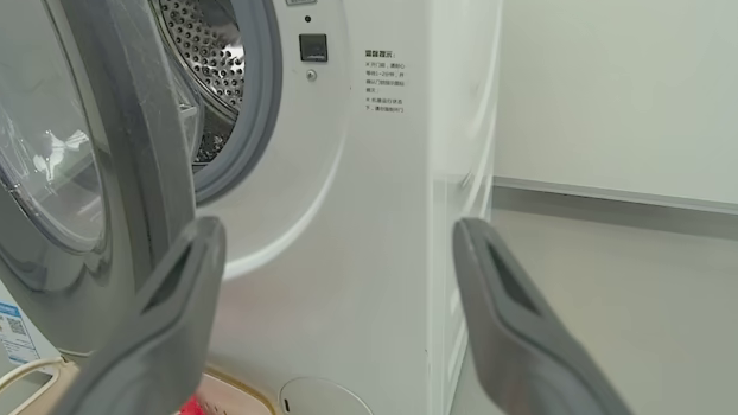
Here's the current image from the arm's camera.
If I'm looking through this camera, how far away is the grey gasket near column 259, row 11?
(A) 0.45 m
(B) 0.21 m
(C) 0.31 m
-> A
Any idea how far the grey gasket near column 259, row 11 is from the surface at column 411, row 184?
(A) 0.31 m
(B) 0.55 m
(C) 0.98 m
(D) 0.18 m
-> D
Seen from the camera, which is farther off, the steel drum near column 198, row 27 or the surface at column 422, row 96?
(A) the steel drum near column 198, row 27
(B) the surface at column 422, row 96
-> A
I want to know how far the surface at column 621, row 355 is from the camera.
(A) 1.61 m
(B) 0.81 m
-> B
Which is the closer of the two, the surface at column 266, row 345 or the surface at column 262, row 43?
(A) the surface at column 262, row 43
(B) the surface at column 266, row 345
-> A
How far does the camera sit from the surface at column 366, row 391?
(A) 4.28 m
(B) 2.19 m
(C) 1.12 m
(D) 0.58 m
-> D
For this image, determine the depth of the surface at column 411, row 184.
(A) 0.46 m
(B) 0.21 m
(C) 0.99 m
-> A
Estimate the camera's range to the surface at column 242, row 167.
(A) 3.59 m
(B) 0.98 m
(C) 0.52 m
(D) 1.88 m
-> C
